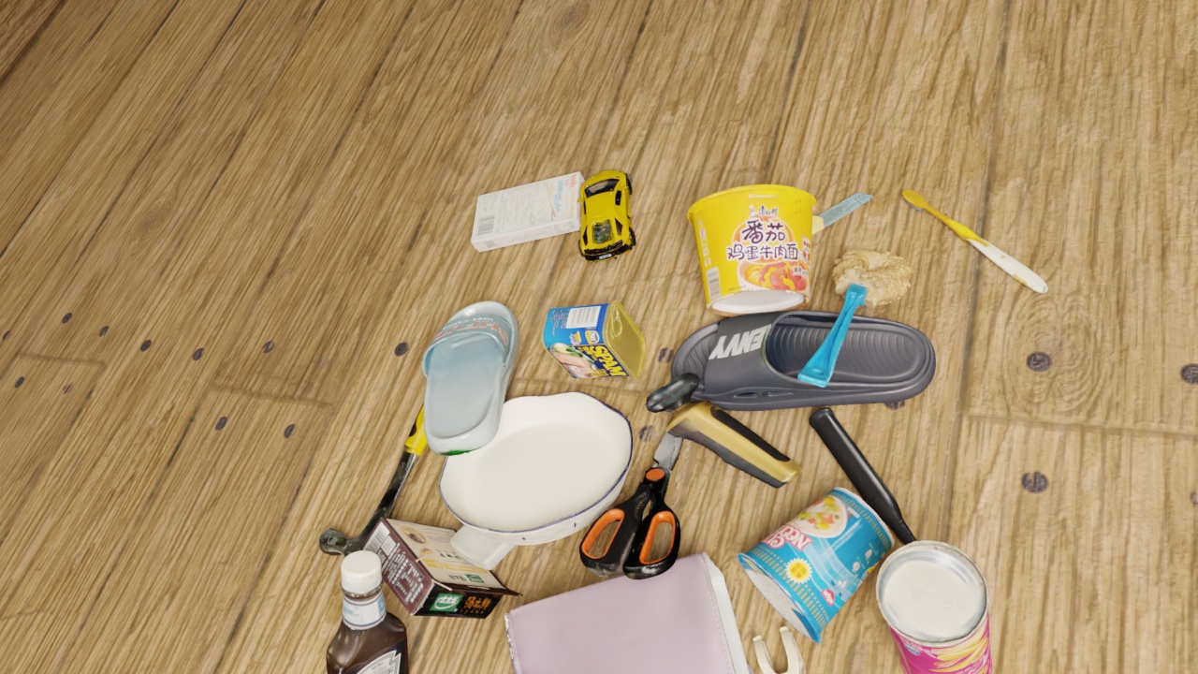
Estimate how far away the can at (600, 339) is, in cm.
96.0
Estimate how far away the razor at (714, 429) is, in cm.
85.8
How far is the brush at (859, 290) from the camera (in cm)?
83.0
